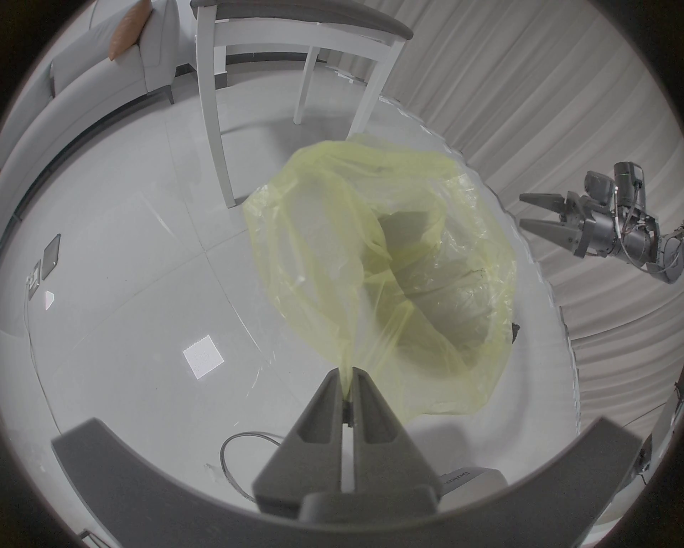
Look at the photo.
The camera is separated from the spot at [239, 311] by 33.8 cm.
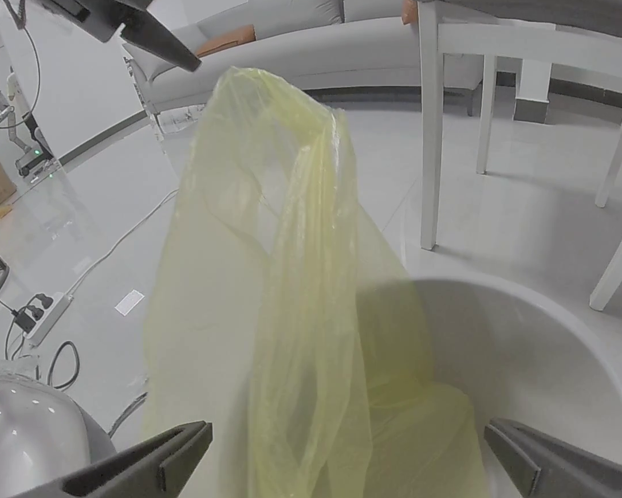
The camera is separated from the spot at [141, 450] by 6.3 cm.
